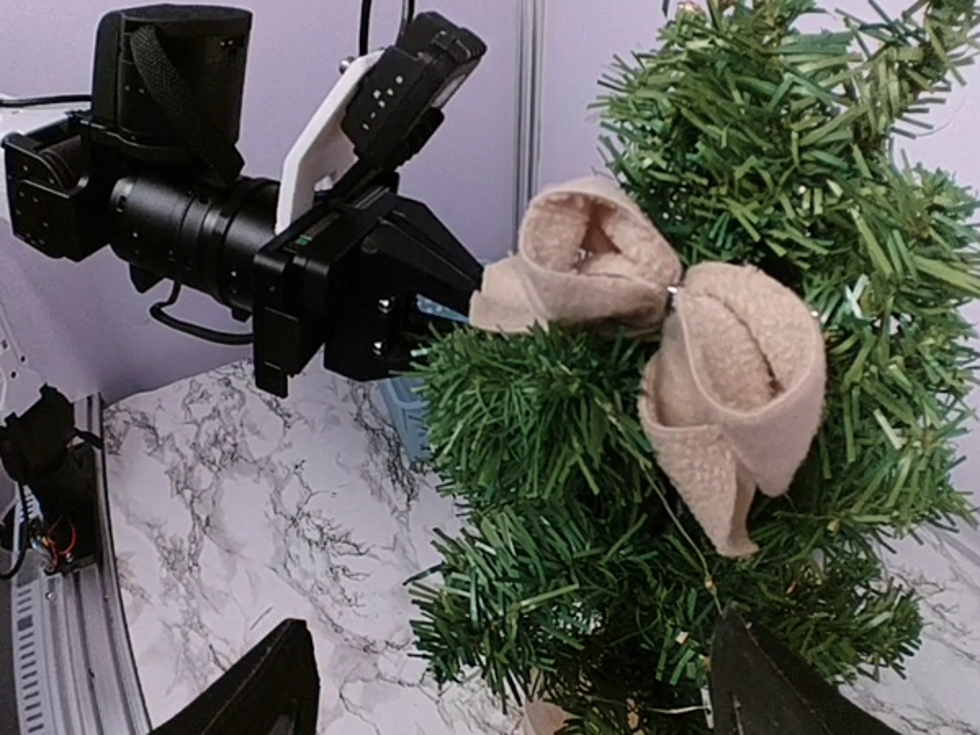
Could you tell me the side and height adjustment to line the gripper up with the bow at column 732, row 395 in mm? 42 millimetres right; 37 millimetres up
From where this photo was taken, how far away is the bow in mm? 104 millimetres
